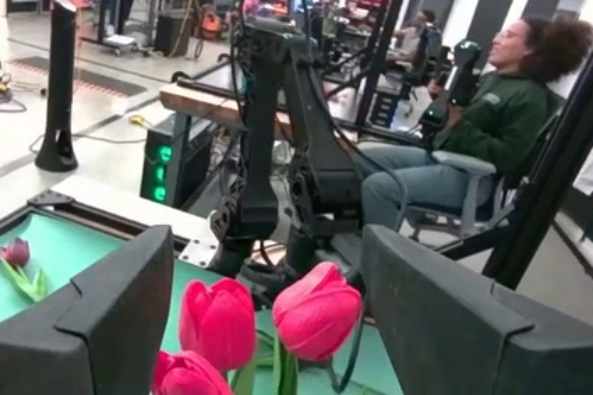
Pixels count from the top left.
- With image x growing to the right, if the target is the red tulip seen at (190, 388) and the gripper is at the red-pink tulip seen at (317, 306), is the error (target x minus gripper x) positive or negative?
- negative
- If the red tulip seen at (190, 388) were pushed sideways until it fit snugly against the red-pink tulip seen at (317, 306), which way would it travel in the photo, left or right?
- right
- Treating the picture as a map oriented with south at the top, which is further south: the red-pink tulip seen at (317, 306) or the red tulip seen at (190, 388)?
- the red-pink tulip
- Reading the image from its top edge downward, does the red-pink tulip seen at (317, 306) come before the red tulip seen at (190, 388)?
- yes
